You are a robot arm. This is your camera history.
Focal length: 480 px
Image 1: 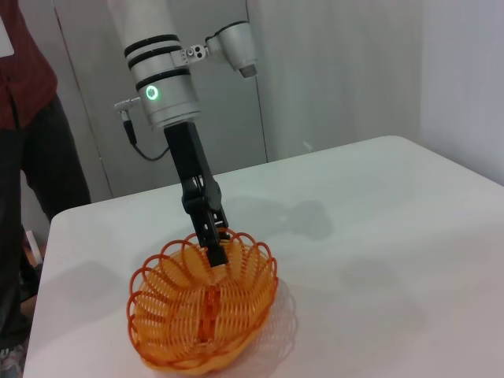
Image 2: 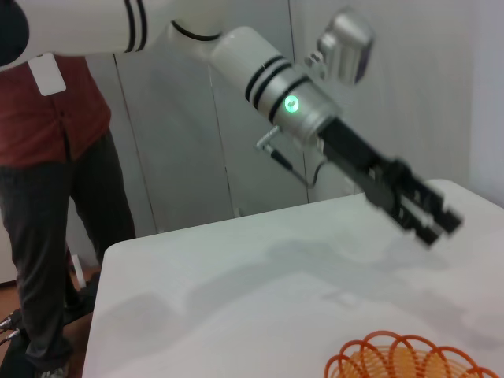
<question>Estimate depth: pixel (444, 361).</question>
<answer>38.9 cm or so.</answer>
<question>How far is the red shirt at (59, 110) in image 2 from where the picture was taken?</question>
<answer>Maybe 112.3 cm.</answer>
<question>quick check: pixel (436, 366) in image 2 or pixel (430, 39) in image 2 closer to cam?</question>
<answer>Pixel (436, 366) in image 2 is the nearer one.</answer>
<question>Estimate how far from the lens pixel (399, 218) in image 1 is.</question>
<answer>The camera is 61.9 cm from pixel (399, 218) in image 1.</answer>
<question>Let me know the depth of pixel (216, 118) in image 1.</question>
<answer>187.5 cm, roughly.</answer>
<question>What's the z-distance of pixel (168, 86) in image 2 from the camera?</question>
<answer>Maybe 175.3 cm.</answer>
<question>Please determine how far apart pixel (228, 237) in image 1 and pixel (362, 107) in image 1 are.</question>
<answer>approx 64.8 cm</answer>
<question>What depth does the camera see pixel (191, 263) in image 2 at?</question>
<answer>It's about 68.1 cm away.</answer>
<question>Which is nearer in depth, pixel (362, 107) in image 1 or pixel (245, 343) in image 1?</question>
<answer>Pixel (245, 343) in image 1.</answer>
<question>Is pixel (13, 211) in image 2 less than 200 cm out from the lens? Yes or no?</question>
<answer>yes</answer>
